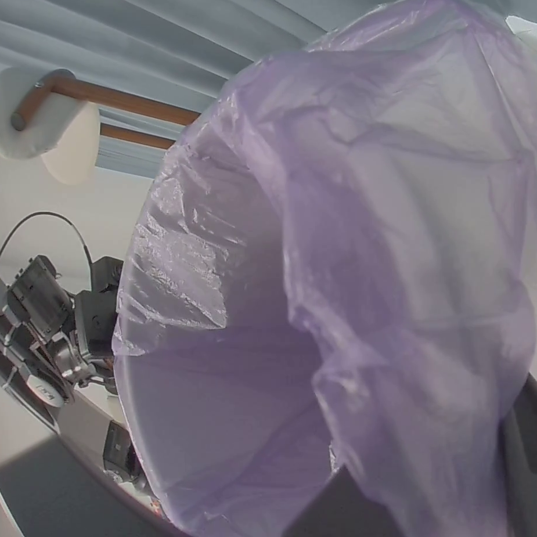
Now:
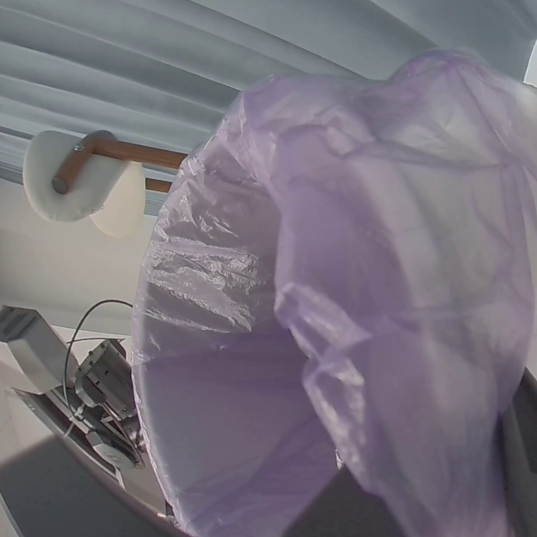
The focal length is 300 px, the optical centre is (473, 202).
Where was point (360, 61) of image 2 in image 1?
[327, 17]
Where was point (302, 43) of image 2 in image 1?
out of view
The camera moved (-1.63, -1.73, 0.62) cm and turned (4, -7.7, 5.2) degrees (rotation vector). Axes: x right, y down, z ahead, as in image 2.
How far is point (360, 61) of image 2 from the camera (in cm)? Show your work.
Match in image 1: (327, 17)
Lens distortion: too large to triangulate
Depth by eye ≈ 50.6 cm
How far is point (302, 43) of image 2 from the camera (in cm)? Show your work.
Match in image 1: out of view, so can't triangulate
Depth by eye ≈ 43.3 cm
